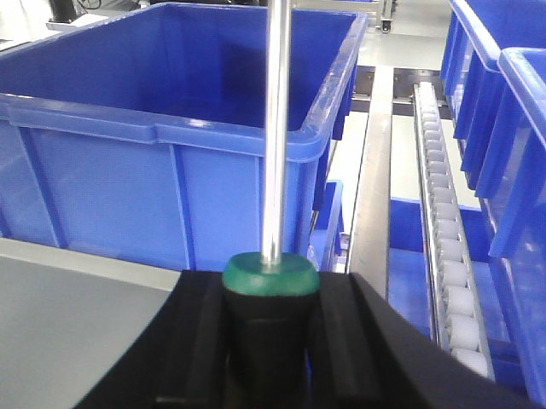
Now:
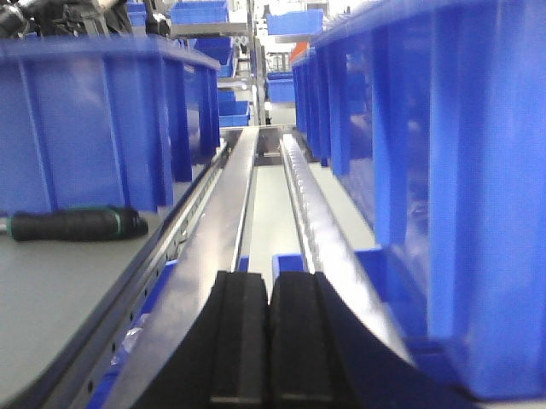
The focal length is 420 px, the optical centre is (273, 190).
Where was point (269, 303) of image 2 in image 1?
on the gripper
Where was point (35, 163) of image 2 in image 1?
[175, 231]
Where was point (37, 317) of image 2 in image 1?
out of view
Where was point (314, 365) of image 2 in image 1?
on the gripper
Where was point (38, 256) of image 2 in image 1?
hidden
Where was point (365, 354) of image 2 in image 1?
on the gripper
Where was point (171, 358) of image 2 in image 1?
on the gripper
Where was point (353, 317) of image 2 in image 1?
on the gripper
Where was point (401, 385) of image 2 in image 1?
on the gripper
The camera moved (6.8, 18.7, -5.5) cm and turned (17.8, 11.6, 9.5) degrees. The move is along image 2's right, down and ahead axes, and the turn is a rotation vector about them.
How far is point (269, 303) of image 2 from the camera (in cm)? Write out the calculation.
In image 1: it moves with the camera, so can't triangulate
Depth by eye ≈ 9.6 cm
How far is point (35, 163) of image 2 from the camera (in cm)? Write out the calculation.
In image 1: (175, 231)
Lens distortion: small
With the camera's turn undone = (175, 231) rotated by (-17.8, -11.6, -9.5) degrees = (87, 407)
Disparity in y = 407 − 163 = 244 px
Pixels from centre = 407 − 190 = 217 px
Depth = (focal length × move down − pixels from centre × move ahead) ÷ disparity = (420 × 18.7 − 217 × (-5.5)) ÷ 244 = (7854 − (-1193.5)) ÷ 244 = 9047.5 ÷ 244 = 37.1 cm
